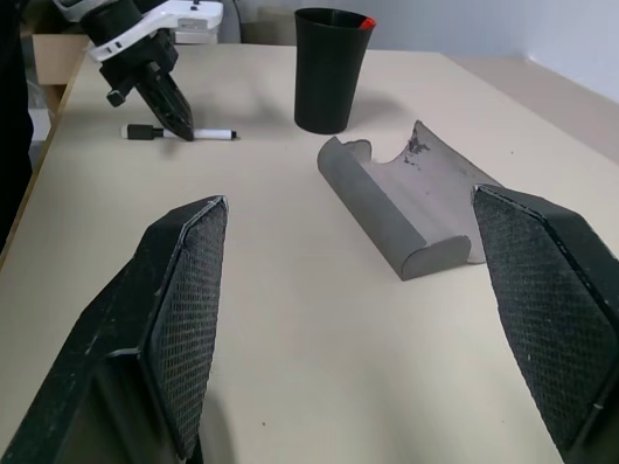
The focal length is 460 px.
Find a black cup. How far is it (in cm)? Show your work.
Position in the image: (318, 102)
Edge pixels: (297, 70), (359, 71)
Size in the image = sqrt((359 - 297)^2 + (71 - 70)^2) = 62 px
Actual size: about 6.2 cm
Depth = focal length * actual size / size in the image = 460 * 6.2 / 62 = 46.0 cm
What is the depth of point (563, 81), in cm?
78.2
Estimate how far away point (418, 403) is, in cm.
23.7
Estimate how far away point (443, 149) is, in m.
0.41
